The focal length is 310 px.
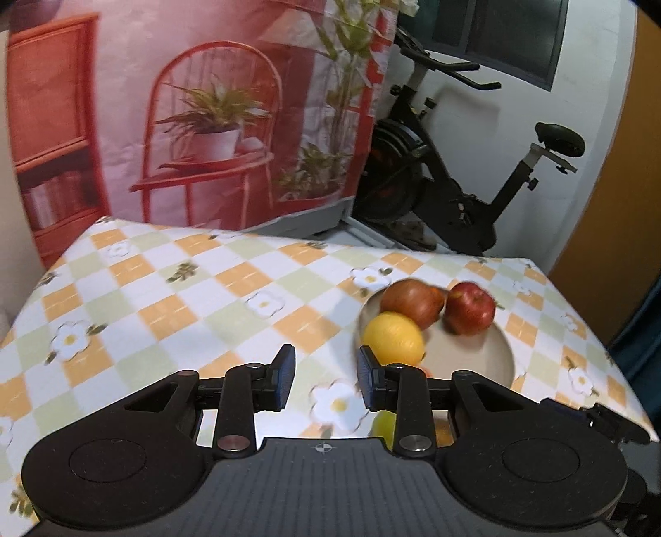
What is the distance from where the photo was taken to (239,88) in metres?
0.684

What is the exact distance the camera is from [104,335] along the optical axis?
270 mm

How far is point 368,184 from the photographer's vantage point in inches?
55.12

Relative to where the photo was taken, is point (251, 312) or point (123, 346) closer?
point (123, 346)

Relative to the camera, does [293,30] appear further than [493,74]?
No

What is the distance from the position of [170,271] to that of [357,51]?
3.265ft

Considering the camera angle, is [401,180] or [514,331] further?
[401,180]

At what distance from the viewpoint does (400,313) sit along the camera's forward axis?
0.317 m

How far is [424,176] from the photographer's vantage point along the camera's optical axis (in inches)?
49.94

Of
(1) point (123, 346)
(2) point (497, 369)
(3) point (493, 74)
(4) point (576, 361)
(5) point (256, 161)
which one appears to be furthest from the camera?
(3) point (493, 74)

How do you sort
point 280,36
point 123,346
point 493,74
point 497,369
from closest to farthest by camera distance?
point 123,346
point 497,369
point 280,36
point 493,74

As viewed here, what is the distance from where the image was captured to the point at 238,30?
561mm

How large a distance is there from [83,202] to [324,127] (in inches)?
31.89

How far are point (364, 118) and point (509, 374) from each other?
1.111 m

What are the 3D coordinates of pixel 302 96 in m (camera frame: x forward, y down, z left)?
(0.852, -0.577, 0.068)

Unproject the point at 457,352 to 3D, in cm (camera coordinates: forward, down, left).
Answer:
(33.6, 8.7, -15.8)

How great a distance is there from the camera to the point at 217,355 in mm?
289

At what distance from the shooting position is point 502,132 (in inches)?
43.99

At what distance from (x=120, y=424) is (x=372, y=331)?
247 mm

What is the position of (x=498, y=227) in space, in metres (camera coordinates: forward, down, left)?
(1.324, -0.255, -0.848)

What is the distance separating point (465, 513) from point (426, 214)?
1382 millimetres

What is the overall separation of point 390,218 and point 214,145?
91.6cm

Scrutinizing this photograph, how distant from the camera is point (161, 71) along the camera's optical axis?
1.650ft
